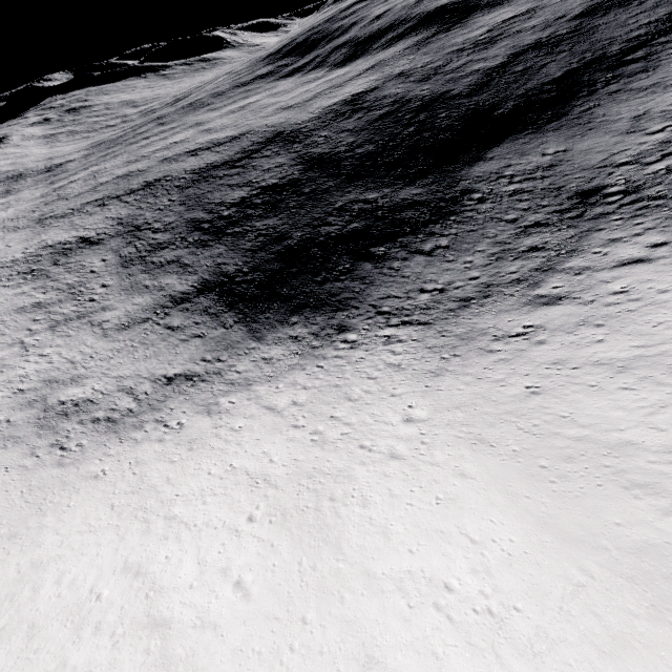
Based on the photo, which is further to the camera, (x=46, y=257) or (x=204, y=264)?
(x=46, y=257)

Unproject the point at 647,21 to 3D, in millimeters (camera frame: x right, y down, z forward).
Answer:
(41637, -42059, 44938)

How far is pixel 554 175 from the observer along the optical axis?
35125mm

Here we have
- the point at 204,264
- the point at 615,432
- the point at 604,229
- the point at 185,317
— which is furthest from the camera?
the point at 204,264

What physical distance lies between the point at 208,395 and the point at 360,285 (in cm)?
1916

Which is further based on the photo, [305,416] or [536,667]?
[305,416]

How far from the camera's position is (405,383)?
25.2 m

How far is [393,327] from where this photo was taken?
103ft

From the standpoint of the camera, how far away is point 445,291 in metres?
31.5

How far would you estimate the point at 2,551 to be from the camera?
20156 mm

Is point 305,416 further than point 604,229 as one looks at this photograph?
No

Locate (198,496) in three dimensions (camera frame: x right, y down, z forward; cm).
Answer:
(-864, 1010, 2119)

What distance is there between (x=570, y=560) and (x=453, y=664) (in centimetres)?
546

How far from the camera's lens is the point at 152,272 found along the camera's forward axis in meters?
47.0

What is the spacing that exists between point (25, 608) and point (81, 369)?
76.0 feet

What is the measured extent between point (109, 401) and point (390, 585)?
97.4 feet

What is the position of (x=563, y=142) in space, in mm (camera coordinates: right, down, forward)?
(25604, -21819, 37844)

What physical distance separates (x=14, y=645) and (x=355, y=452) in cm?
1777

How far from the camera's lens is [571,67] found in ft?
150

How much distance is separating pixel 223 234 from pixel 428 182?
99.6 ft

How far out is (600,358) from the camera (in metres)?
19.9

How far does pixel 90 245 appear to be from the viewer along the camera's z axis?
183 feet

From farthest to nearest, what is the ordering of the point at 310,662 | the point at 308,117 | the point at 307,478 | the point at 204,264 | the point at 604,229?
the point at 308,117, the point at 204,264, the point at 604,229, the point at 307,478, the point at 310,662
